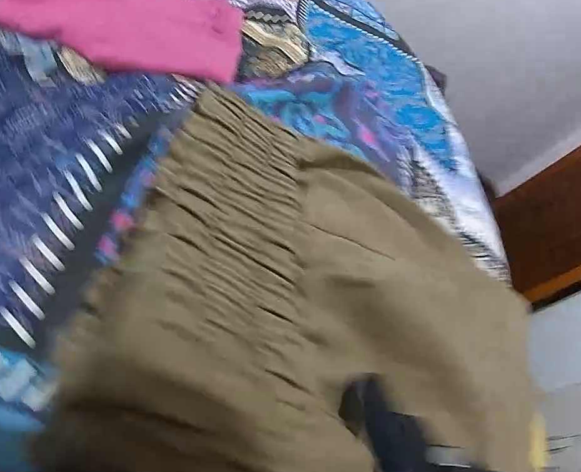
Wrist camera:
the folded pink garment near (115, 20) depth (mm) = 312
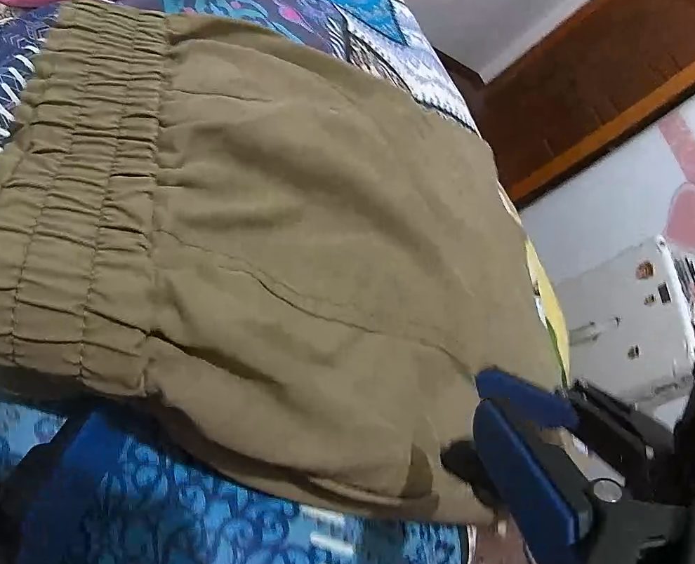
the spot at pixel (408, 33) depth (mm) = 506
